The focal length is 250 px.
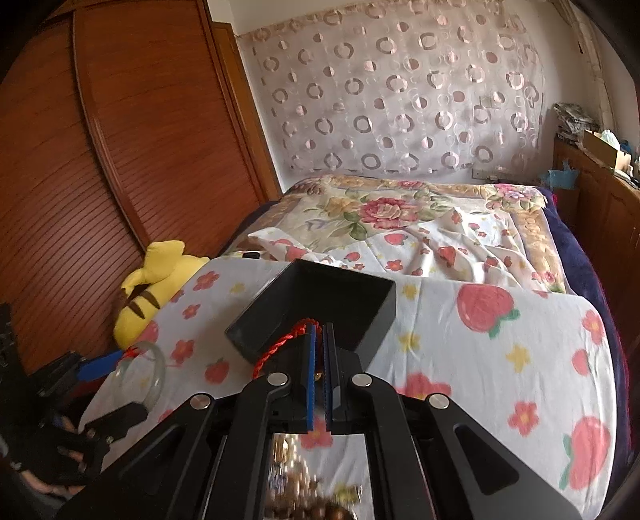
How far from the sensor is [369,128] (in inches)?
65.65

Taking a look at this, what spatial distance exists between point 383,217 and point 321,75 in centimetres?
141.7

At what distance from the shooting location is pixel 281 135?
6.415 ft

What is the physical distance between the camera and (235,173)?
1.11 meters

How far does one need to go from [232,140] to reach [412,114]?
129.2 cm

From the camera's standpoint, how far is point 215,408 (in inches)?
2.51

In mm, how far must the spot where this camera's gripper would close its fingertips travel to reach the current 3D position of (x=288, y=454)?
125

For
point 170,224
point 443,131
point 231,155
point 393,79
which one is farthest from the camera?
point 443,131

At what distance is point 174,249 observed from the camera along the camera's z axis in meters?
0.62

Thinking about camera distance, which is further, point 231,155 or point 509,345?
point 231,155

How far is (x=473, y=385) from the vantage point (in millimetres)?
177

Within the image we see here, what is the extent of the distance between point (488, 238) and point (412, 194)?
0.47m

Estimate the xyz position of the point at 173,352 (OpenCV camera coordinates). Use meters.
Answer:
(-0.211, 0.120, 0.297)

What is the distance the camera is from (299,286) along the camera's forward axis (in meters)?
0.30

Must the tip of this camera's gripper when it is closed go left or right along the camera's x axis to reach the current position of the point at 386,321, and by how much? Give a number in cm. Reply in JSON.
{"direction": "right", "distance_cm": 6.5}

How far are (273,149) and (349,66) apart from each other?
103.9 cm

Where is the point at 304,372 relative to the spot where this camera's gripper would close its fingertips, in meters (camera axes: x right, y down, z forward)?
(-0.006, 0.000, -0.046)

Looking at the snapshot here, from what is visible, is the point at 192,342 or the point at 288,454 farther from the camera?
the point at 192,342

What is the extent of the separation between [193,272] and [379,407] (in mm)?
721

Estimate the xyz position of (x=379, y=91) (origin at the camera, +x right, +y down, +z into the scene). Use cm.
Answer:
(44.2, -131.7, 143.4)

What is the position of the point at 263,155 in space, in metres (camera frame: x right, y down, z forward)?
(-0.489, -1.011, 1.980)

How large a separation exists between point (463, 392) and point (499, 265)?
57.5 cm

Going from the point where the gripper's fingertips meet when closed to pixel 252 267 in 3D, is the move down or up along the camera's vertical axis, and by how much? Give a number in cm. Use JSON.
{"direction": "up", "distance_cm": 4.1}

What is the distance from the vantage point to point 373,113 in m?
1.57

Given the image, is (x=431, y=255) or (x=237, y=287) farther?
(x=431, y=255)

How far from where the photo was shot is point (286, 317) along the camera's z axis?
0.30 metres

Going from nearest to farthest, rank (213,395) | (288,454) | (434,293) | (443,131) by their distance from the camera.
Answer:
(288,454)
(213,395)
(434,293)
(443,131)
